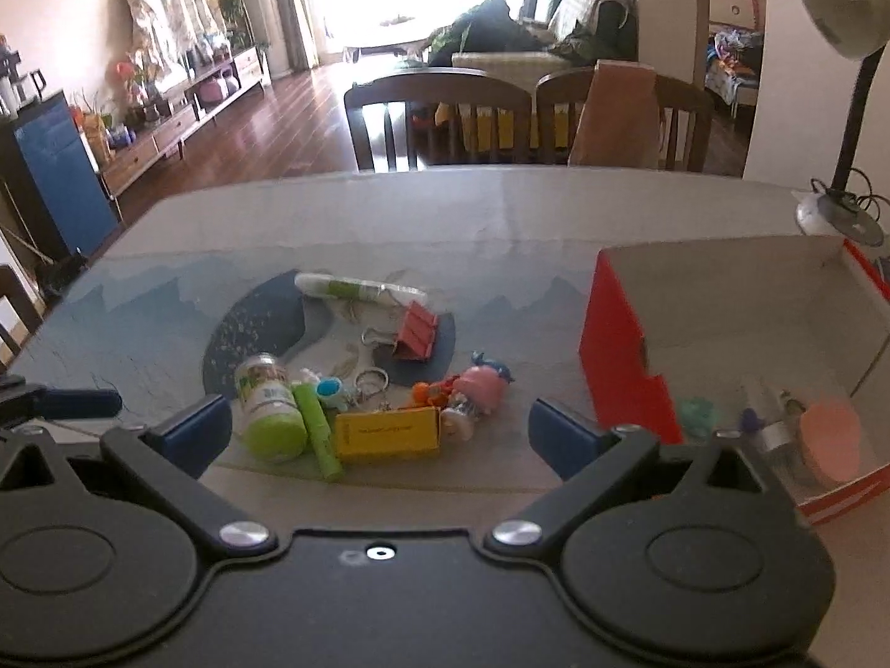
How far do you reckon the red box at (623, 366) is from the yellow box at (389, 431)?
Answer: 0.157 metres.
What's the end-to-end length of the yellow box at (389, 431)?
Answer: 0.070 metres.
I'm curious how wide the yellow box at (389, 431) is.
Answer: 0.031 metres.
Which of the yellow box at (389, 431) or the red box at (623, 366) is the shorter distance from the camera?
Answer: The red box.
